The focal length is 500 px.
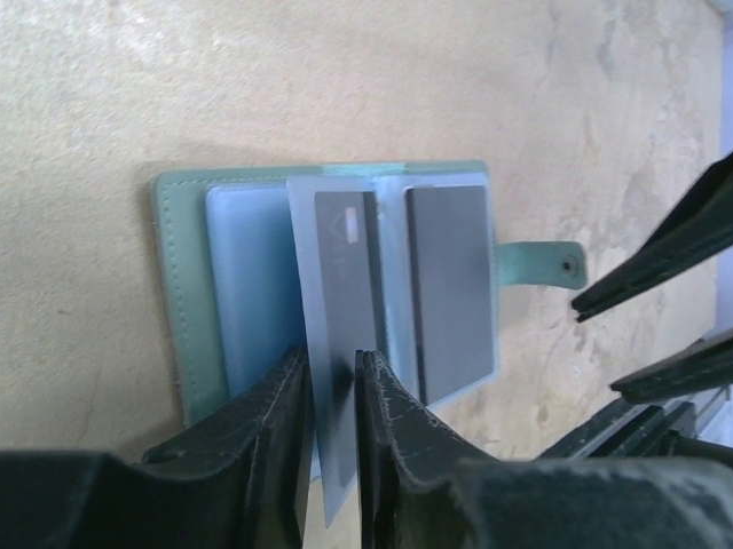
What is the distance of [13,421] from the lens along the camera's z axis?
0.110 m

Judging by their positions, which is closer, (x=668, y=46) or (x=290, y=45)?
(x=290, y=45)

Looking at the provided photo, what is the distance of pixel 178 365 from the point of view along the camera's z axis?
136 millimetres

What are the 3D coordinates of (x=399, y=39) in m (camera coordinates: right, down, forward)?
(0.013, -0.093, 0.195)

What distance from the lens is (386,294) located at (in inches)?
6.88

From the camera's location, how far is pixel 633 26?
374 millimetres

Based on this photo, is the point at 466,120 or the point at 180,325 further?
the point at 466,120

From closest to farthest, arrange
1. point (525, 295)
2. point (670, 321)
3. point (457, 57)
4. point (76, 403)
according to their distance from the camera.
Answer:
1. point (76, 403)
2. point (457, 57)
3. point (525, 295)
4. point (670, 321)

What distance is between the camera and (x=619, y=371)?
0.383 metres

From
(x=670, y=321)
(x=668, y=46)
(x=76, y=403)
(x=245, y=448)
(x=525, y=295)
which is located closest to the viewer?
(x=245, y=448)

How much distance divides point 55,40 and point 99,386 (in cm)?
8.3

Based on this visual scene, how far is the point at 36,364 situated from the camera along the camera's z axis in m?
0.113

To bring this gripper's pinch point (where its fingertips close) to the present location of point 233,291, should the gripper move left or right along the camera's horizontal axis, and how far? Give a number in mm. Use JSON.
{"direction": "left", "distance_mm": 28}

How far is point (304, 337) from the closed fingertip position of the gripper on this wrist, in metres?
0.013

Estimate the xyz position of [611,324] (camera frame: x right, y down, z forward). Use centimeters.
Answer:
(18.0, 3.7, 36.5)

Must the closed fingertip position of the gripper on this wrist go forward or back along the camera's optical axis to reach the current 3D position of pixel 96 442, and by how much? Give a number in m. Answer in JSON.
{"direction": "back", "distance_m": 0.025}

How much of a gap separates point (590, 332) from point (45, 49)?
1.094ft

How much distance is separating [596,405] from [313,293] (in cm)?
29.4

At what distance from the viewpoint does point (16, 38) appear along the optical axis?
10.8cm

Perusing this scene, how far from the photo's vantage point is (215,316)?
0.454 feet

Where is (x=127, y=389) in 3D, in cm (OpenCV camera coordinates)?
(-6.3, 3.0, 12.8)

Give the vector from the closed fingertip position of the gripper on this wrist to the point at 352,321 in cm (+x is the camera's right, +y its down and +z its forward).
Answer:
(0.5, -1.0, 0.4)

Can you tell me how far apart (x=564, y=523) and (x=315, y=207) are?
0.373 ft

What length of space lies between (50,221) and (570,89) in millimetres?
291

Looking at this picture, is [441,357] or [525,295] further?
[525,295]

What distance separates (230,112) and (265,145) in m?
0.014

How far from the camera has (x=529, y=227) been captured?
273mm
